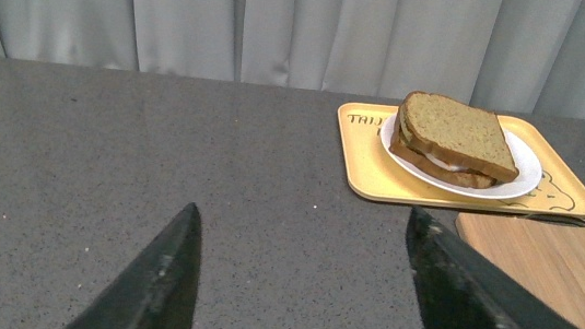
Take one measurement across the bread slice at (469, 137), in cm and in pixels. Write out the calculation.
Physical span ≈ 14.5 cm
Opposite edges: (399, 112), (509, 152)
Apparent span = sqrt((509 - 399)^2 + (152 - 112)^2) = 117 px
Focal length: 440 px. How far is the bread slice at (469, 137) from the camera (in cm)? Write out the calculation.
Distance from the camera = focal length * physical span / apparent span = 440 * 14.5 / 117 = 54.5 cm
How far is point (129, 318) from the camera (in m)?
0.065
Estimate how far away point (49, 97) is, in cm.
69.0
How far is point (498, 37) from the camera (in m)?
0.704
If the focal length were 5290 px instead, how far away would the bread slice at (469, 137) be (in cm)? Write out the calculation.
Distance from the camera = focal length * physical span / apparent span = 5290 * 14.5 / 117 = 655.6 cm
